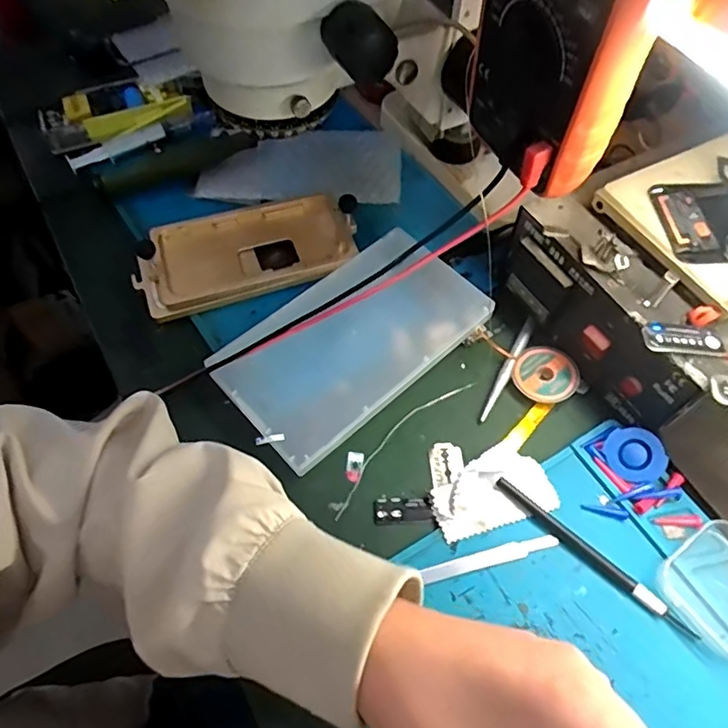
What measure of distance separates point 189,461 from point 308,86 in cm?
22.6

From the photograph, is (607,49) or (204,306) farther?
(204,306)

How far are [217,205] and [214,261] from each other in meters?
0.058

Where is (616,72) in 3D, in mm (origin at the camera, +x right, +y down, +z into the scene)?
(111, -128, 248)

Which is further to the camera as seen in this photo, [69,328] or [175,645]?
[69,328]

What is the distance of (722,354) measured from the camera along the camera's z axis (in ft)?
1.050

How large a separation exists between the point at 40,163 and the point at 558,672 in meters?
0.602

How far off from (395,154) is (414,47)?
15.7 centimetres

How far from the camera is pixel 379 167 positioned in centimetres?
50.9

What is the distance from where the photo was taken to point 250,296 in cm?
43.5

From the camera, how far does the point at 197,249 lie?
0.458m

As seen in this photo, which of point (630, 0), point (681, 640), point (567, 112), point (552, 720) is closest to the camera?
point (552, 720)

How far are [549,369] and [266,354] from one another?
0.658ft

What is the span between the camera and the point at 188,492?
26.6 centimetres

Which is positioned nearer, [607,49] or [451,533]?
[607,49]

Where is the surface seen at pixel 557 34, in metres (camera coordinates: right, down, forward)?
(0.085, -0.145, 0.248)

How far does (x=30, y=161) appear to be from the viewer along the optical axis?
1.802 feet

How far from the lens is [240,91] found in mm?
345

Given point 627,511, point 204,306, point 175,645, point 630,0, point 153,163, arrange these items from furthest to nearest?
point 153,163, point 204,306, point 627,511, point 175,645, point 630,0

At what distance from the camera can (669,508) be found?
1.176 feet

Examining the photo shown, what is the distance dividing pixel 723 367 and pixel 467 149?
0.279 m

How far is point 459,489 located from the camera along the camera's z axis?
14.29 inches

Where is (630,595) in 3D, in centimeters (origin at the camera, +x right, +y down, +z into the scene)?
(15.8, 13.7, 33.3)
